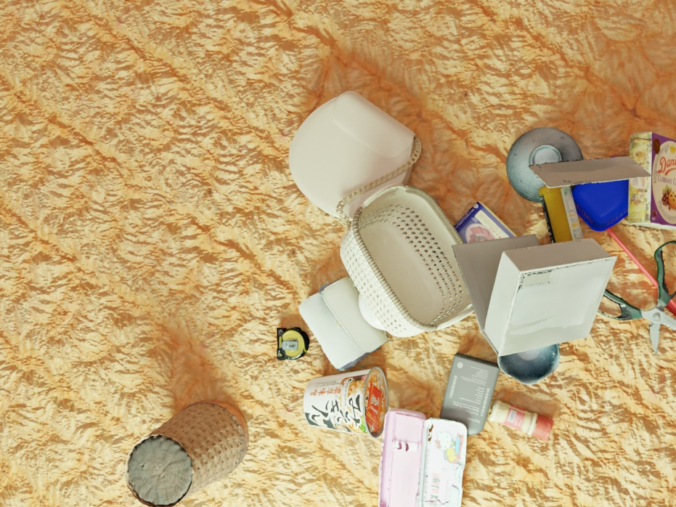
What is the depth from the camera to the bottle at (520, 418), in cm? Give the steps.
Edges: (490, 410), (551, 431)
Actual span across the line of sight ≈ 11.2 cm
Span in the image = √((551 - 490)² + (431 - 410)²) = 65 px
Focal length ≈ 670 px
Depth = focal length · actual span / span in the image = 670 · 11.2 / 65 = 115.4 cm
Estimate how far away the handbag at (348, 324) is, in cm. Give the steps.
Edges: (320, 288), (365, 356)
Actual span across the line of sight ≈ 14.7 cm
Span in the image = √((365 - 320)² + (356 - 288)²) = 82 px
Depth = focal length · actual span / span in the image = 670 · 14.7 / 82 = 120.1 cm
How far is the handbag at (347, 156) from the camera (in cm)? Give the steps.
Edges: (306, 117), (403, 185)
Actual span across the line of sight ≈ 21.1 cm
Span in the image = √((403 - 306)² + (185 - 117)²) = 118 px
Depth = focal length · actual span / span in the image = 670 · 21.1 / 118 = 119.8 cm
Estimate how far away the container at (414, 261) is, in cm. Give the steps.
Edges: (379, 191), (436, 331)
Actual span across the line of sight ≈ 25.3 cm
Span in the image = √((436 - 379)² + (331 - 191)²) = 151 px
Depth = focal length · actual span / span in the image = 670 · 25.3 / 151 = 112.3 cm
